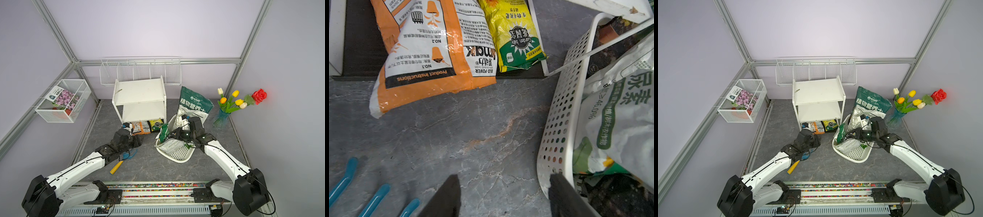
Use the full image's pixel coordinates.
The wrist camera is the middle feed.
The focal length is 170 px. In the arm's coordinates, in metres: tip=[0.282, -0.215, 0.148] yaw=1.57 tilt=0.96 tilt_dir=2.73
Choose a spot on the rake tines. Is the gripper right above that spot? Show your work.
Rake tines: at (370, 207)
Going straight down, the gripper lands at: (448, 170)
Gap right in the picture ≈ -0.070 m
Gap up in the picture ≈ -0.027 m
Picture right, in the arm's axes = (cos(yaw), sin(yaw)) = (cos(1.57), sin(1.57)) = (0.001, 1.000)
Picture up, in the arm's axes = (-sin(yaw), cos(yaw)) = (-1.000, 0.001)
Move = gap right × picture right + gap up × picture up = -0.070 × (0.001, 1.000) + (-0.027) × (-1.000, 0.001) = (0.027, -0.070) m
Target = tip + move = (0.282, -0.215) + (0.027, -0.070) = (0.309, -0.285) m
Distance to move = √(0.027² + (-0.070)²) = 0.075 m
Lined up (within 0.02 m)? 0.075 ≥ 0.02, so no
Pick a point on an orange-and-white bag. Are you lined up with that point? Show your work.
Orange-and-white bag: at (427, 37)
Going straight down, the gripper lands at: (448, 170)
Gap right in the picture ≈ -0.049 m
Gap up in the picture ≈ 0.112 m
Picture right, in the arm's axes = (cos(yaw), sin(yaw)) = (cos(1.57), sin(1.57)) = (0.001, 1.000)
Picture up, in the arm's axes = (-sin(yaw), cos(yaw)) = (-1.000, 0.001)
Move = gap right × picture right + gap up × picture up = -0.049 × (0.001, 1.000) + 0.112 × (-1.000, 0.001) = (-0.112, -0.049) m
Target = tip + move = (0.282, -0.215) + (-0.112, -0.049) = (0.170, -0.264) m
Distance to move = √((-0.112)² + (-0.049)²) = 0.122 m
Lined up (within 0.02 m)? 0.122 ≥ 0.02, so no
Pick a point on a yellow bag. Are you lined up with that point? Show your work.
Yellow bag: at (510, 23)
Going straight down, the gripper lands at: (448, 170)
Gap right in the picture ≈ 0.063 m
Gap up in the picture ≈ 0.193 m
Picture right, in the arm's axes = (cos(yaw), sin(yaw)) = (cos(1.57), sin(1.57)) = (0.001, 1.000)
Picture up, in the arm's axes = (-sin(yaw), cos(yaw)) = (-1.000, 0.001)
Move = gap right × picture right + gap up × picture up = 0.063 × (0.001, 1.000) + 0.193 × (-1.000, 0.001) = (-0.193, 0.063) m
Target = tip + move = (0.282, -0.215) + (-0.193, 0.063) = (0.089, -0.152) m
Distance to move = √((-0.193)² + 0.063²) = 0.203 m
Lined up (within 0.02 m)? 0.203 ≥ 0.02, so no
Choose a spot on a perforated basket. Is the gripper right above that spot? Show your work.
Perforated basket: at (560, 121)
Going straight down, the gripper lands at: (448, 170)
Gap right in the picture ≈ 0.135 m
Gap up in the picture ≈ 0.057 m
Picture right, in the arm's axes = (cos(yaw), sin(yaw)) = (cos(1.57), sin(1.57)) = (0.001, 1.000)
Picture up, in the arm's axes = (-sin(yaw), cos(yaw)) = (-1.000, 0.001)
Move = gap right × picture right + gap up × picture up = 0.135 × (0.001, 1.000) + 0.057 × (-1.000, 0.001) = (-0.057, 0.135) m
Target = tip + move = (0.282, -0.215) + (-0.057, 0.135) = (0.225, -0.080) m
Distance to move = √((-0.057)² + 0.135²) = 0.147 m
Lined up (within 0.02 m)? 0.147 ≥ 0.02, so no
